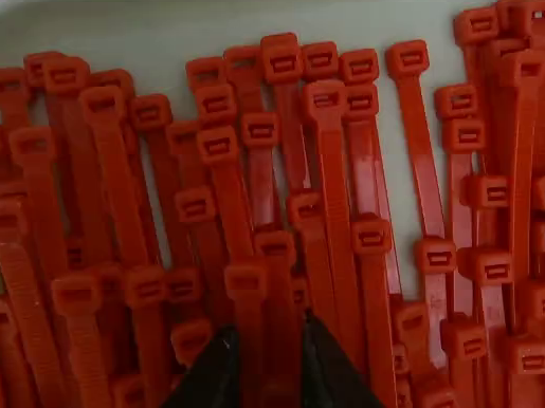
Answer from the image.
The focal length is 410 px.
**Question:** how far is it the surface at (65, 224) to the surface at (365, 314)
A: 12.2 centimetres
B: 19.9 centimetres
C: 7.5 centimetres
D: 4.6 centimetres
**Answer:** C

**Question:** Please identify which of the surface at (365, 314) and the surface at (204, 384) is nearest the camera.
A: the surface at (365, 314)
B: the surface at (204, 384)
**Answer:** B

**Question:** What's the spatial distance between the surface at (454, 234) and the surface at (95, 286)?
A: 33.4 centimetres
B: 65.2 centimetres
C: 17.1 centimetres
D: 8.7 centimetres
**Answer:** D

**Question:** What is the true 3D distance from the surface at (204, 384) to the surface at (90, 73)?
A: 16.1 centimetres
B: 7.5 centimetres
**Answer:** B

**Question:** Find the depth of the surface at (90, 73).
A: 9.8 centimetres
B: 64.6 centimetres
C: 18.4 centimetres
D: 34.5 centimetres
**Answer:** A

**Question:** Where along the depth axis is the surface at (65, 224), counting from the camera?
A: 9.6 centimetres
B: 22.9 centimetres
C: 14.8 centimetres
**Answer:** A

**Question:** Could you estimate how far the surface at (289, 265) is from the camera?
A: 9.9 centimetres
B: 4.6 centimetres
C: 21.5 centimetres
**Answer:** A

